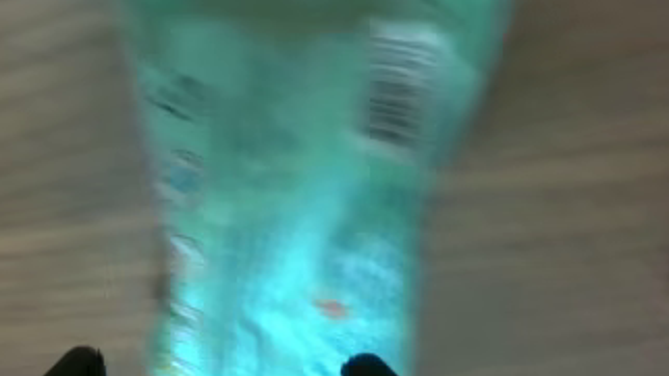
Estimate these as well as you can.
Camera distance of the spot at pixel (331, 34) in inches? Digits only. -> 5.5
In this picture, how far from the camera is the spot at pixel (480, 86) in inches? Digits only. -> 6.7
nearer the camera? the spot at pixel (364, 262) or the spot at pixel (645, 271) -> spot at pixel (364, 262)
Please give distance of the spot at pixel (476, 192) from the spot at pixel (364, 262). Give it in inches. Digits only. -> 1.6
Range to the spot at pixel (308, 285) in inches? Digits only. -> 6.6
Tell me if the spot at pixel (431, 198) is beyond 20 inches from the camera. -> nope
